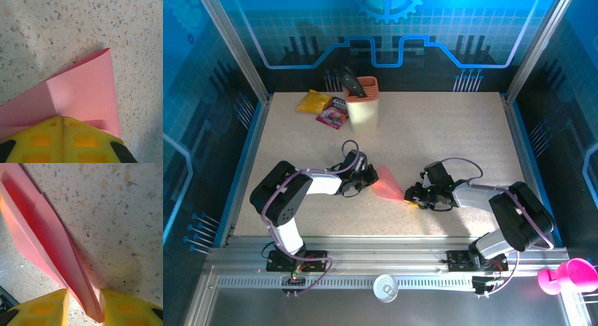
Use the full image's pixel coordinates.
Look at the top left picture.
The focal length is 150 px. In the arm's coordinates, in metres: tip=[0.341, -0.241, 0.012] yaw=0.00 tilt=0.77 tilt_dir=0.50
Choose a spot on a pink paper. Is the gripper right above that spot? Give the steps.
Pink paper: pixel (83, 89)
Going straight down, the gripper lands at: (59, 123)
Error right in the image: about 0.018 m
Error up in the image: about 0.019 m
Image right, in the arm's axes = (cos(yaw), sin(yaw)) = (cos(0.00), sin(0.00)) = (1.000, 0.000)
Image up, in the arm's axes = (-sin(yaw), cos(yaw)) = (0.000, 1.000)
Move = error right * image right + error up * image up = 0.018 * (1.000, 0.000) + 0.019 * (0.000, 1.000) = (0.018, 0.019) m
Goal = tip + move = (0.341, -0.241) + (0.018, 0.019) = (0.359, -0.222) m
Distance to move = sqrt(0.018^2 + 0.019^2) = 0.026 m
Lined up (within 0.02 m)? 0.026 >= 0.02, so no
